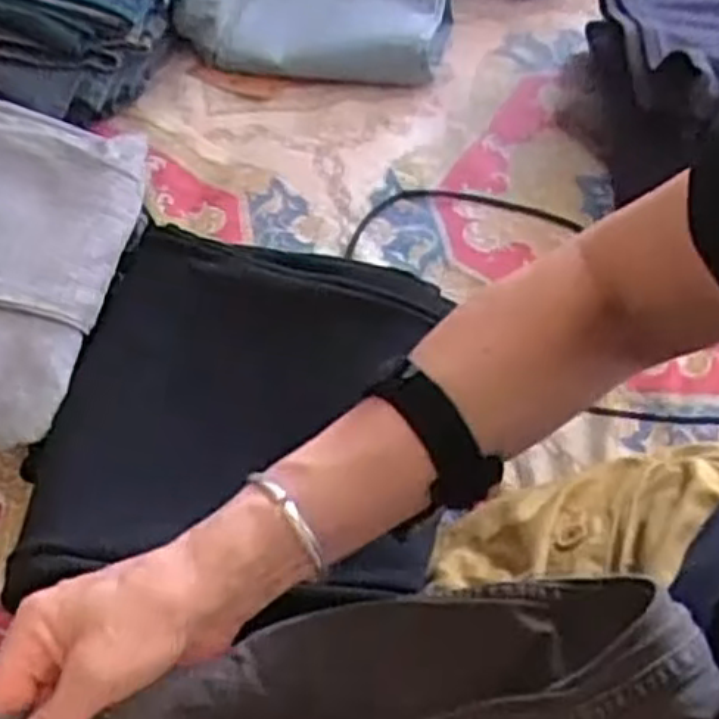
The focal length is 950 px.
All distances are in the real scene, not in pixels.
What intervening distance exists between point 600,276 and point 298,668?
0.815ft

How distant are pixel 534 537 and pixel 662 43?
1.270 ft

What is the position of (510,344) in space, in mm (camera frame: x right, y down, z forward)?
(66, -7, 424)

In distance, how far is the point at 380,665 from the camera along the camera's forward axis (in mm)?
481

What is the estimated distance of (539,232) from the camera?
744 millimetres

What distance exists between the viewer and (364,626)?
1.607ft

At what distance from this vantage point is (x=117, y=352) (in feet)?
2.012

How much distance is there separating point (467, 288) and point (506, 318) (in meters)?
0.297

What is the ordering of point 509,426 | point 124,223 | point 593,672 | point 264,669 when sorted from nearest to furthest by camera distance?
1. point 593,672
2. point 509,426
3. point 264,669
4. point 124,223

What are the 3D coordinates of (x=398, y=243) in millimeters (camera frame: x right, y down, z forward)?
(30, -91, 742)

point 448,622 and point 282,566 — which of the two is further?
point 448,622

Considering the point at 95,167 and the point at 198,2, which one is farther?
the point at 198,2

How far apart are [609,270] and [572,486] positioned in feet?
0.652

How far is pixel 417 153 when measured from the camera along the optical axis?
0.788 meters

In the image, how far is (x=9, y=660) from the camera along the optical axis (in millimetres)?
402

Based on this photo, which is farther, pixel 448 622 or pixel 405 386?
pixel 448 622

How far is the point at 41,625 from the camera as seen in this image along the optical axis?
39.4cm

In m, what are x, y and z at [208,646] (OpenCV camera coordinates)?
(-0.065, 0.122, 0.416)

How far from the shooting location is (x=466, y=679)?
47.0cm

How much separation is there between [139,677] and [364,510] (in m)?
0.115

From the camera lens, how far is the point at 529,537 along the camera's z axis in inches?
21.54

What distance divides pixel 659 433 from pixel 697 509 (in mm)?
147

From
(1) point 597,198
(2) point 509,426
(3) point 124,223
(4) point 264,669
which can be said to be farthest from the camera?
(1) point 597,198
